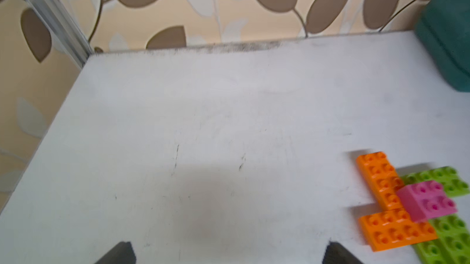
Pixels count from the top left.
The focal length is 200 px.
Q: What's the biggest dimension of the orange block located at 389,228?
A: around 65 millimeters
Q: Using depth, how far is the orange block located at 389,228 from the green brick located at 446,175?
A: around 101 millimeters
Q: Camera-to-orange block located at 389,228 range?
A: around 199 millimeters
